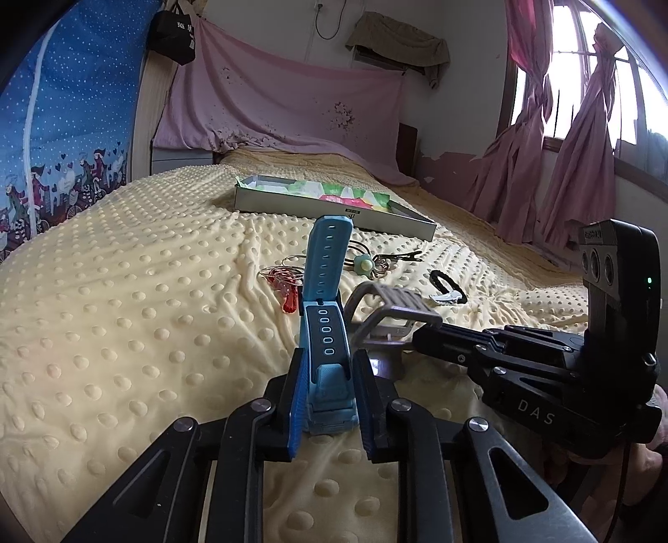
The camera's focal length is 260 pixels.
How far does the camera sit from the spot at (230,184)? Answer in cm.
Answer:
52.2 centimetres.
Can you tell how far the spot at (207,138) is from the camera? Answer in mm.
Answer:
1174 millimetres.
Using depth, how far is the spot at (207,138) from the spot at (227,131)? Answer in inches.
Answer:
5.5 inches.
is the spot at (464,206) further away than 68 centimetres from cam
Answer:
Yes.
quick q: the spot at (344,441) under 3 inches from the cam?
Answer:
No.
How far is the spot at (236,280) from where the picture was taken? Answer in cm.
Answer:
21.4 centimetres.
